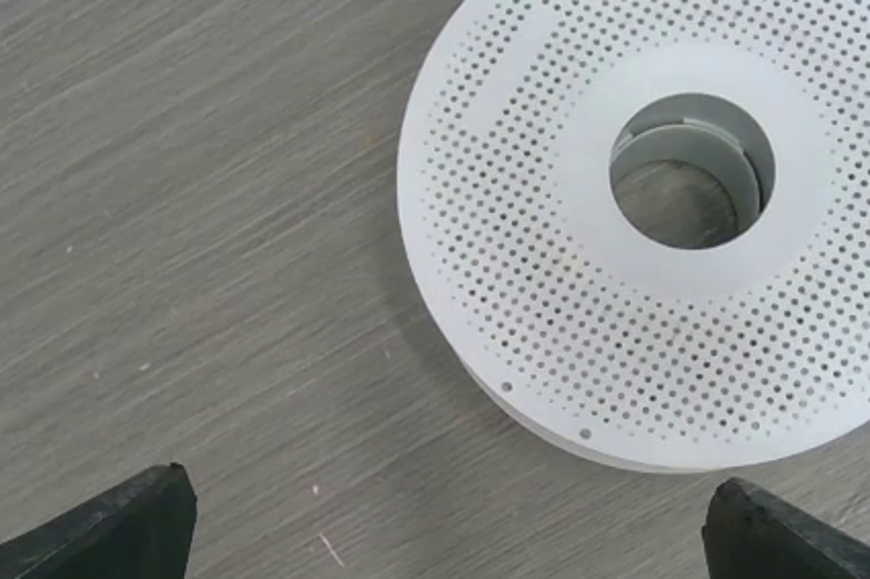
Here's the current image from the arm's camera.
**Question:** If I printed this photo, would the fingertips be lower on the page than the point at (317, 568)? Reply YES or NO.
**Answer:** NO

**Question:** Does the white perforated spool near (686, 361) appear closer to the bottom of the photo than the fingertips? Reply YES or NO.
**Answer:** NO

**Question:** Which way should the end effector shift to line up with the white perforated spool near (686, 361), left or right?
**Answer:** right

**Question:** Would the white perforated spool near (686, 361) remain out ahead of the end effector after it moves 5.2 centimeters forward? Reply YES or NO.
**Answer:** YES

